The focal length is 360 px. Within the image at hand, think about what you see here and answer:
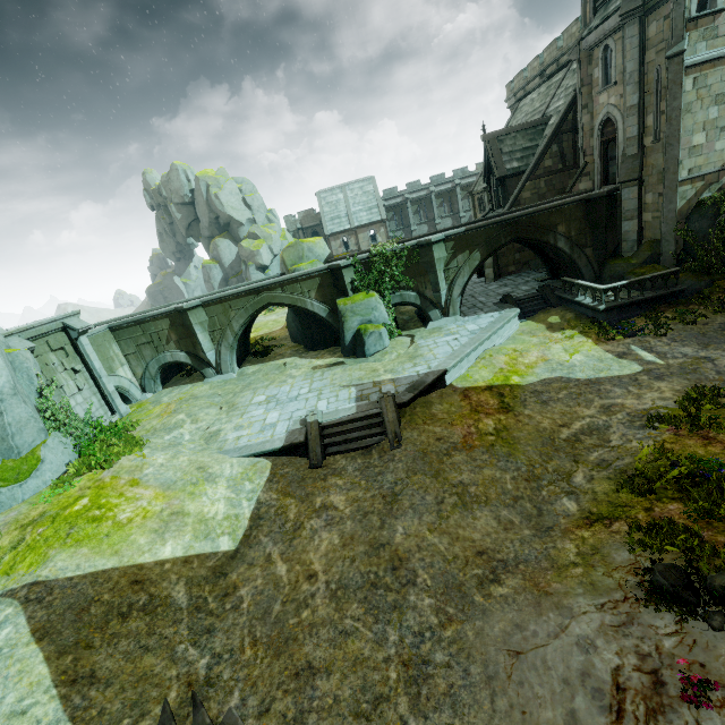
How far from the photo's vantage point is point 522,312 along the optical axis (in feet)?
71.1

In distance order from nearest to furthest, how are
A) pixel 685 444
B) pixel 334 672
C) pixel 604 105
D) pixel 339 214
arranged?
pixel 334 672, pixel 685 444, pixel 604 105, pixel 339 214

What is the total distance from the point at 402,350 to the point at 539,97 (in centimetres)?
2811

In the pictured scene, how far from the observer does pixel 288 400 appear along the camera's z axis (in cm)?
1705

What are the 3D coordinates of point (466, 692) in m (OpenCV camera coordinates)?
(1.81, 5.78, 6.34)

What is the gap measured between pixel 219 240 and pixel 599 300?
47.2m

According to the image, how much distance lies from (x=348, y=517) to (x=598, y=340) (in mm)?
14293

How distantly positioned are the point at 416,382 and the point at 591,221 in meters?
14.3

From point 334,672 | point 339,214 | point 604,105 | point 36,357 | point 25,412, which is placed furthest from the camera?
point 339,214

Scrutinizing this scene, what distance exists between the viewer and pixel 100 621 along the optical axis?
319 inches

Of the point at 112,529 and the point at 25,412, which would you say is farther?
the point at 25,412

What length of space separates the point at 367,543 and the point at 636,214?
2153cm

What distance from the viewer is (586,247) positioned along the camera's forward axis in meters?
20.5

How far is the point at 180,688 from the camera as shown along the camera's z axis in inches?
278

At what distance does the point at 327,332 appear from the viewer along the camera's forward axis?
22938 mm

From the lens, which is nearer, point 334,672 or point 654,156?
point 334,672

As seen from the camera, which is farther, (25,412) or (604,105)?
(604,105)

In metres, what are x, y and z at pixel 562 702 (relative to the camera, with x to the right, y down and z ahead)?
(3.09, 5.25, 5.59)

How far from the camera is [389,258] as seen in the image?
2036 centimetres

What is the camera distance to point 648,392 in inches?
502

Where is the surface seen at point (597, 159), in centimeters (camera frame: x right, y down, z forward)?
(1398, -1210, 2156)

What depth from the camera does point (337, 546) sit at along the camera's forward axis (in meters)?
9.59

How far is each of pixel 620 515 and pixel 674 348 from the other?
33.8 feet
